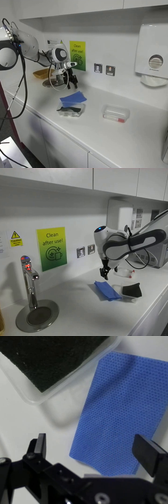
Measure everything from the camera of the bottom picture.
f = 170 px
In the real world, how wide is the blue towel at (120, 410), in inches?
4.6 inches.
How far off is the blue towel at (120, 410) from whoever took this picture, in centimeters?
27.3 centimeters.
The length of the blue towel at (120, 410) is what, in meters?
0.207 meters.
